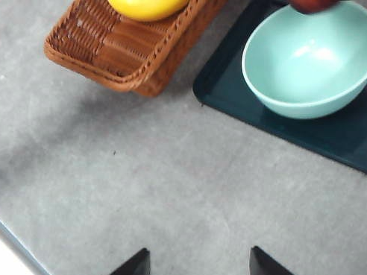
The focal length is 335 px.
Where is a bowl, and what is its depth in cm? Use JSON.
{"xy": [311, 60], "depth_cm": 35.7}
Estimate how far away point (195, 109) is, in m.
0.40
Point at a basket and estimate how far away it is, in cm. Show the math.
Location: (126, 52)
Opposite edges: (43, 48), (191, 48)
Span in pixels = 191 - 43 = 148 px
Actual span: about 19.2 cm
Distance from the camera = focal length * actual span / span in pixels = 335 * 19.2 / 148 = 43.5 cm
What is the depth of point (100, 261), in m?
0.36
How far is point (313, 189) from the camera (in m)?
0.31
